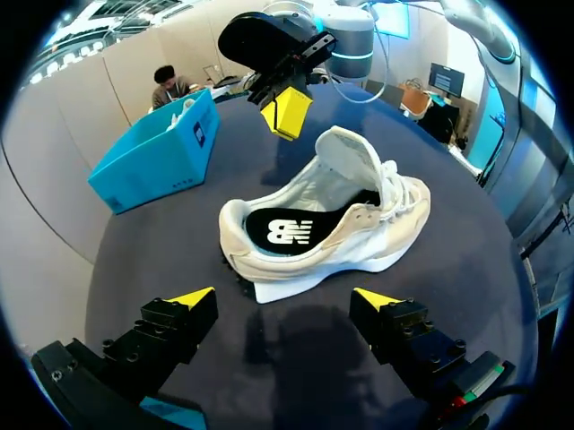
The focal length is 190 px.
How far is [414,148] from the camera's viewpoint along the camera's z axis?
0.368 metres

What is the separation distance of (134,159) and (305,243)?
1.190 feet

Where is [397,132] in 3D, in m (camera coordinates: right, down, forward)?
(0.312, -0.243, 0.419)

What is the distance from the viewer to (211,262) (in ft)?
0.844

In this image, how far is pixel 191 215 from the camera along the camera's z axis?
0.319 m

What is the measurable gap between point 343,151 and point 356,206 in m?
0.054

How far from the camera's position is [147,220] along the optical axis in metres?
0.332

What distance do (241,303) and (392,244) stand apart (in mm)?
193

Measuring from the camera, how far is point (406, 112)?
120.5cm

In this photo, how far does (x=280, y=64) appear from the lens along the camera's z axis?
148 mm

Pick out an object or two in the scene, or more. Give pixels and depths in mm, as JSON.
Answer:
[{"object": "tongue", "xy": [354, 160], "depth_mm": 162}, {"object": "shoe", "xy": [323, 224], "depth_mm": 202}, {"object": "dark insole", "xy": [289, 232], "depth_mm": 185}]

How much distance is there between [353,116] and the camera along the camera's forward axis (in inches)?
19.23

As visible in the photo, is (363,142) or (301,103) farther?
(301,103)

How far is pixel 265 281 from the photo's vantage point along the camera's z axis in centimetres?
18.8

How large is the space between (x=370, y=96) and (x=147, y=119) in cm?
89.6

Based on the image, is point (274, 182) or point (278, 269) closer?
point (278, 269)

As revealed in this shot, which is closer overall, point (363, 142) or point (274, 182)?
point (363, 142)

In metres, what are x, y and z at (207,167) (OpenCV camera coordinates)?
(-0.182, -0.124, 0.408)
